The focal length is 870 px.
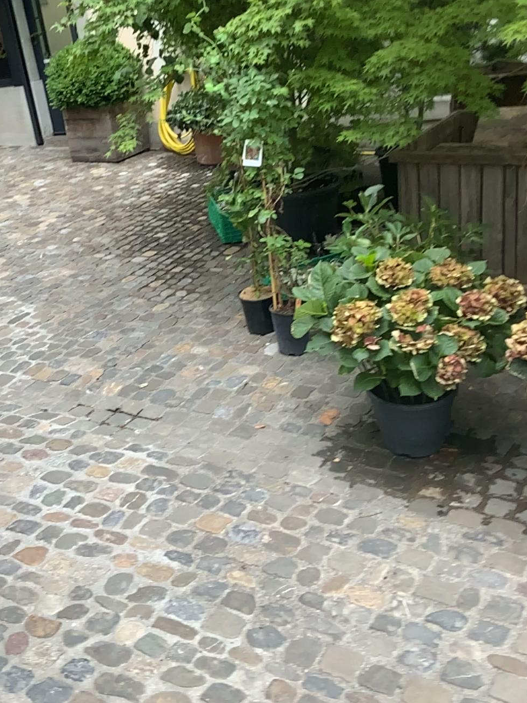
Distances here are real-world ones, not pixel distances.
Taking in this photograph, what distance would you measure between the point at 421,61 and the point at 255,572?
2270mm

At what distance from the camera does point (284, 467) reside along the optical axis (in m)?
3.07

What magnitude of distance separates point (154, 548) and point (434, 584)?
0.83m

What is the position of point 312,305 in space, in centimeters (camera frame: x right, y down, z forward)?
(16, -16, 290)

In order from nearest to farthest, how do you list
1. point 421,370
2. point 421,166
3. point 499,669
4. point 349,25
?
point 499,669 → point 421,370 → point 349,25 → point 421,166

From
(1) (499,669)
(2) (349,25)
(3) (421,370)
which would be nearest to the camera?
(1) (499,669)

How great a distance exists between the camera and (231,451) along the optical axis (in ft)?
10.5

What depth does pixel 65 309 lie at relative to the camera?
4717mm

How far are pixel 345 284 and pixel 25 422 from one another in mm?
1479

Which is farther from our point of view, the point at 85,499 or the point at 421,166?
the point at 421,166

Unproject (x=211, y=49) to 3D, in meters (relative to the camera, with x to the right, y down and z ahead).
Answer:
(-0.23, -1.35, 3.78)

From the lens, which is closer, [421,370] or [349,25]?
[421,370]

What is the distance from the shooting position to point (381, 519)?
274cm

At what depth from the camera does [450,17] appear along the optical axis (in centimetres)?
377

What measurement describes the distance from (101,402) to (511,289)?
5.72 feet

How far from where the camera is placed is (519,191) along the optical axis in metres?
4.00

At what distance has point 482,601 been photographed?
2360 millimetres

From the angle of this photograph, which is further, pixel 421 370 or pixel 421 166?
pixel 421 166

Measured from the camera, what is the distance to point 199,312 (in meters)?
4.49

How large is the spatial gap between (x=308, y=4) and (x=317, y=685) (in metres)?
2.70

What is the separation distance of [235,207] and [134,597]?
6.90 feet

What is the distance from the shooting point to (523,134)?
424 cm

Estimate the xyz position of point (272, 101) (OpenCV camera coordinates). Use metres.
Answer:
(0.04, -1.06, 3.62)
